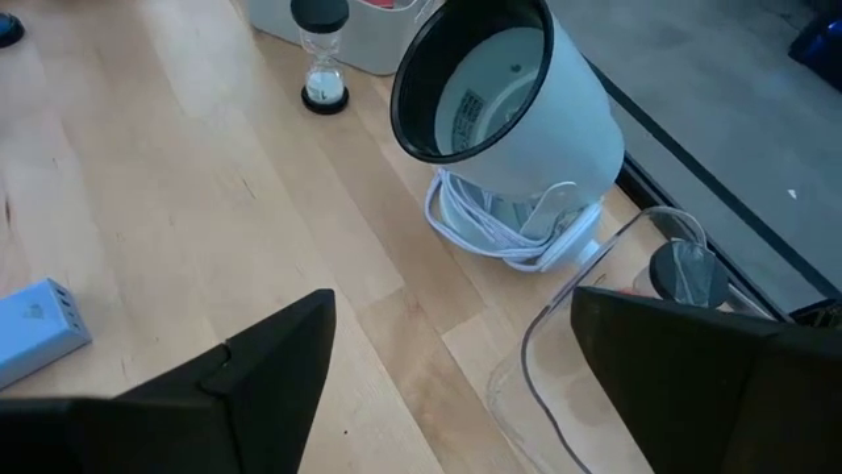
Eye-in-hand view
Prompt: To touch the dark round cap near (688,275) and then the pale-blue block near (42,327), should the gripper travel to the right or left?
Response: Left.

Prompt: Sweeping the dark round cap near (688,275) closer to the pale-blue block near (42,327): fingers go on which side of the dark round cap near (688,275), right or left, in the camera view?
Response: Right.

